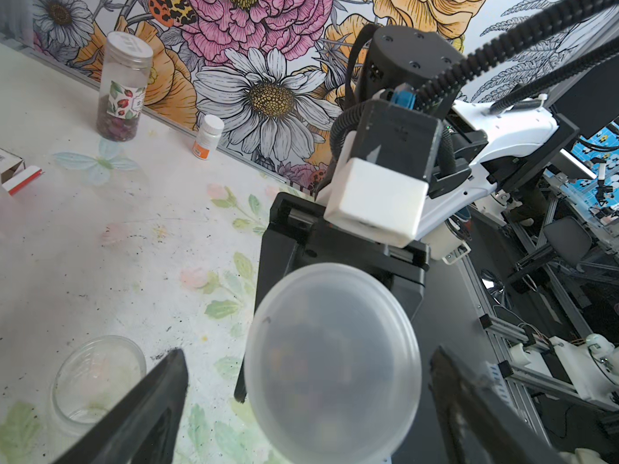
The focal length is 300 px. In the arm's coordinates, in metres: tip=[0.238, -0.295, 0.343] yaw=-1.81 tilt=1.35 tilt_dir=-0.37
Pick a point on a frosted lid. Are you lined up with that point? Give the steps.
Frosted lid: at (332, 367)
Spot straight below the gripper: (314, 366)
Gap right in the picture ≈ 0.002 m
Gap up in the picture ≈ -0.001 m
Picture right, in the arm's axes = (cos(yaw), sin(yaw)) = (cos(-1.81), sin(-1.81)) = (-0.237, -0.972)
Picture up, in the arm's axes = (-sin(yaw), cos(yaw)) = (0.972, -0.237)
Move = gap right × picture right + gap up × picture up = 0.002 × (-0.237, -0.972) + (-0.001) × (0.972, -0.237) = (-0.001, -0.002) m
Target = tip + move = (0.238, -0.295) + (-0.001, -0.002) = (0.237, -0.297) m
Distance to move = √((-0.001)² + (-0.002)²) = 0.002 m
Lined up (within 0.02 m)? 0.002 < 0.02, so yes
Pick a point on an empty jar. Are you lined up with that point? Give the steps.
Empty jar: at (98, 382)
Spot straight below the gripper: (314, 366)
Gap right in the picture ≈ -0.063 m
Gap up in the picture ≈ 0.034 m (measured parallel to the ground, though from here the point appears below the landing spot)
Picture right, in the arm's axes = (cos(yaw), sin(yaw)) = (cos(-1.81), sin(-1.81)) = (-0.237, -0.972)
Picture up, in the arm's axes = (-sin(yaw), cos(yaw)) = (0.972, -0.237)
Move = gap right × picture right + gap up × picture up = -0.063 × (-0.237, -0.972) + 0.034 × (0.972, -0.237) = (0.048, 0.053) m
Target = tip + move = (0.238, -0.295) + (0.048, 0.053) = (0.286, -0.242) m
Distance to move = √(0.048² + 0.053²) = 0.072 m
Lined up (within 0.02 m)? 0.072 ≥ 0.02, so no
